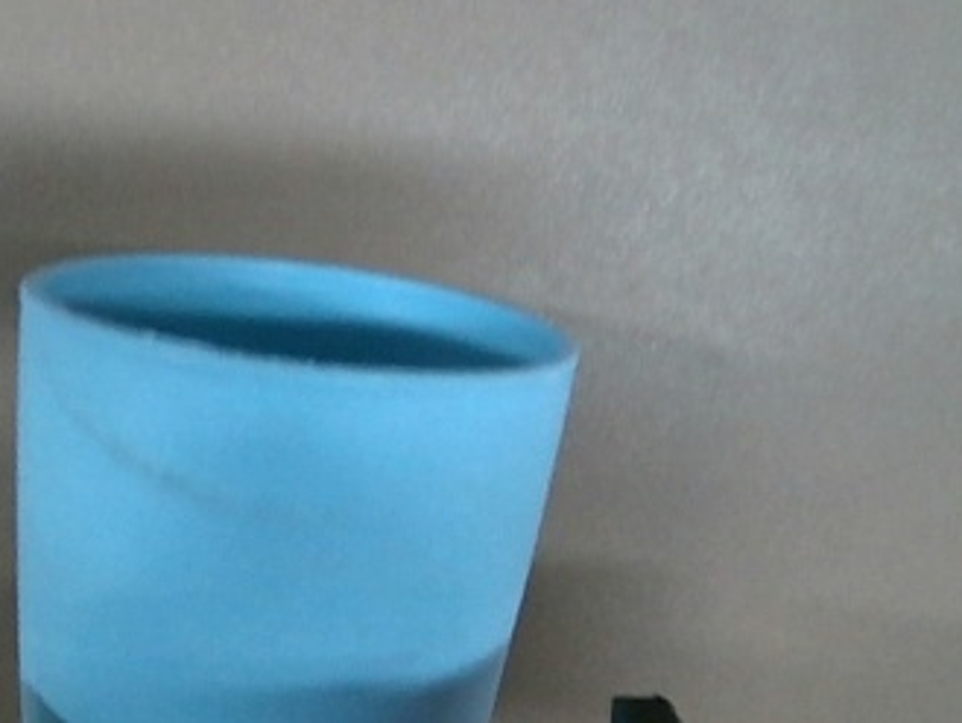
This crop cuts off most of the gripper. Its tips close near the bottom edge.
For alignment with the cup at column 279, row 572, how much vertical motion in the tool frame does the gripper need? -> up by 3.2 centimetres
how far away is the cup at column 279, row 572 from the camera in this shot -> 13.3 centimetres
